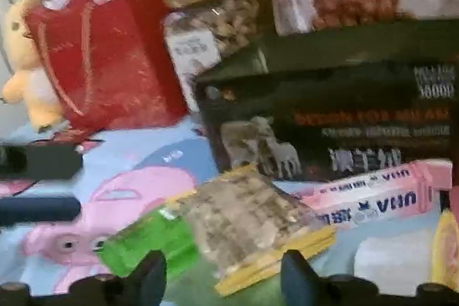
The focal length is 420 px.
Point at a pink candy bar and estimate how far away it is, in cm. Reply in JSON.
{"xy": [395, 191], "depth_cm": 21.8}
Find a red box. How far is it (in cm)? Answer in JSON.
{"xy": [97, 35], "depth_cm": 45.8}
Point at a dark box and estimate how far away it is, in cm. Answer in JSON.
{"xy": [318, 105], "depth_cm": 25.6}
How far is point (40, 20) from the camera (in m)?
0.495
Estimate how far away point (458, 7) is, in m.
0.302
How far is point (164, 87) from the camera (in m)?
0.473
